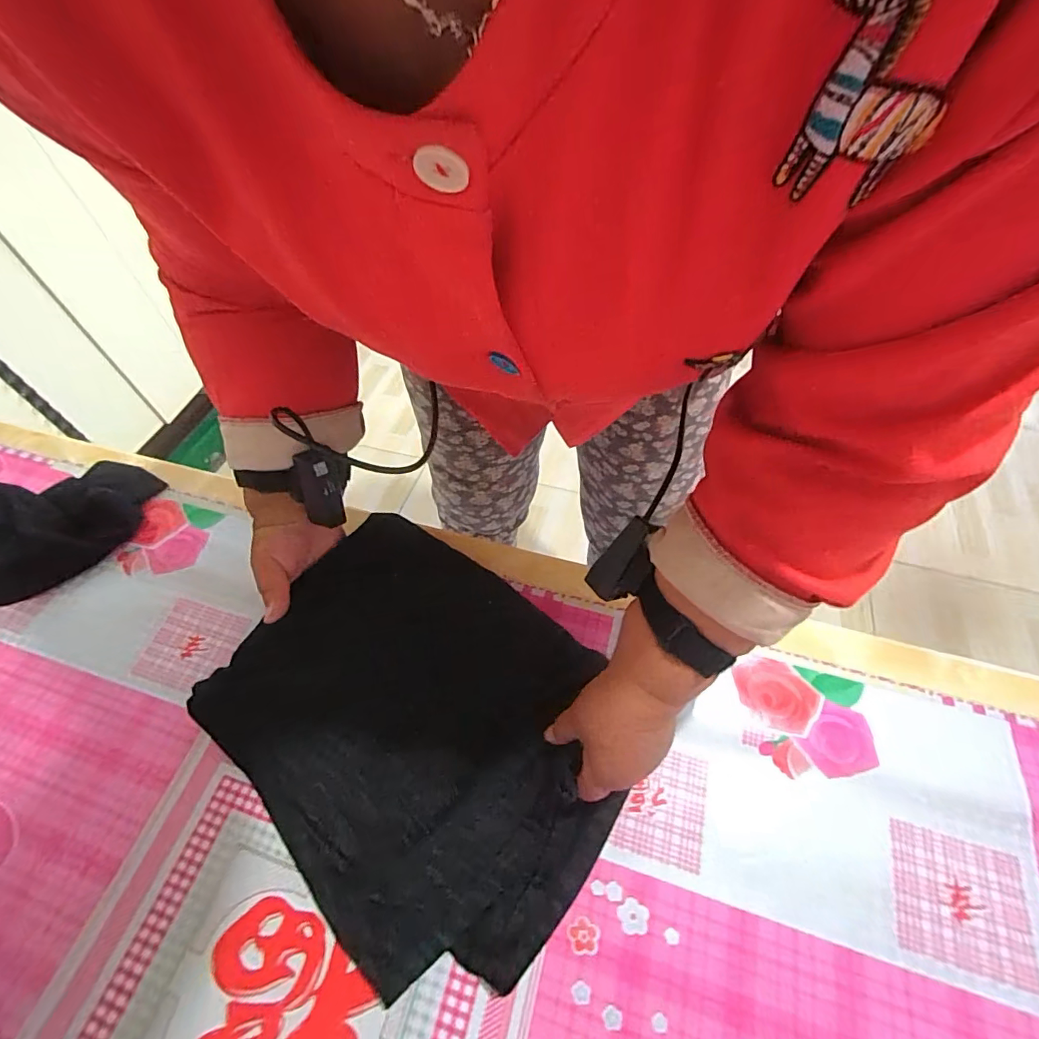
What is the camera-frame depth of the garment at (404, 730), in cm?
43.4
